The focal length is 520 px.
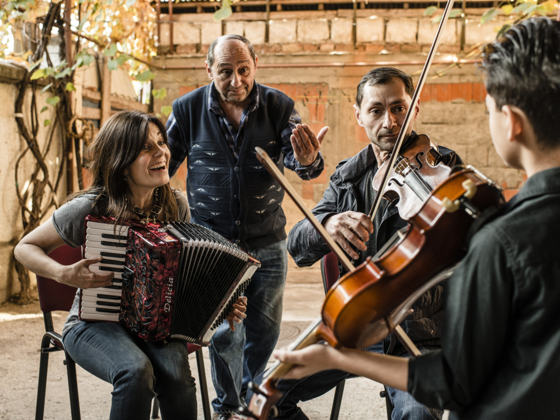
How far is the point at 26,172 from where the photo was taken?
13.3 feet

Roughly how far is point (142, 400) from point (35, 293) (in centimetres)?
297

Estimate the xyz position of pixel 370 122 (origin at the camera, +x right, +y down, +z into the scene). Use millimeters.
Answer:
(295, -285, 1702)

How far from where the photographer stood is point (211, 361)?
234 centimetres

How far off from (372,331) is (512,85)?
1.66 ft

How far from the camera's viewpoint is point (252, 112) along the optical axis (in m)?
2.37

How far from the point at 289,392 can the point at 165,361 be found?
42 cm

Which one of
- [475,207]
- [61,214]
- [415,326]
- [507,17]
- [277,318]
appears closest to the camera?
[475,207]

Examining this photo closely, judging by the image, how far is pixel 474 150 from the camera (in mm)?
4866

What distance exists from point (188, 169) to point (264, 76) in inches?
111

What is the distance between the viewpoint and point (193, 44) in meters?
5.12

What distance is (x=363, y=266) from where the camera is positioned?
0.97 meters

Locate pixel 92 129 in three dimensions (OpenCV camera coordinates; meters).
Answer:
(-1.64, -0.70, 4.56)

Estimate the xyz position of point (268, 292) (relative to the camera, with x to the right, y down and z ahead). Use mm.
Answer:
(-51, 377, 2393)

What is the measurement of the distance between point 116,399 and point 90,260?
43 centimetres

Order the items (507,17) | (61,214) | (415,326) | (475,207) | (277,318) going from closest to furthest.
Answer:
(475,207) → (415,326) → (61,214) → (277,318) → (507,17)

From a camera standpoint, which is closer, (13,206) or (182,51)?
(13,206)

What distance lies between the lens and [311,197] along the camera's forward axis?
16.7 feet

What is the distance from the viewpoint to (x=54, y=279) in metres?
1.77

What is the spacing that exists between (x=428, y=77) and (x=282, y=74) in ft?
4.52

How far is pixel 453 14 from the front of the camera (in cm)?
413
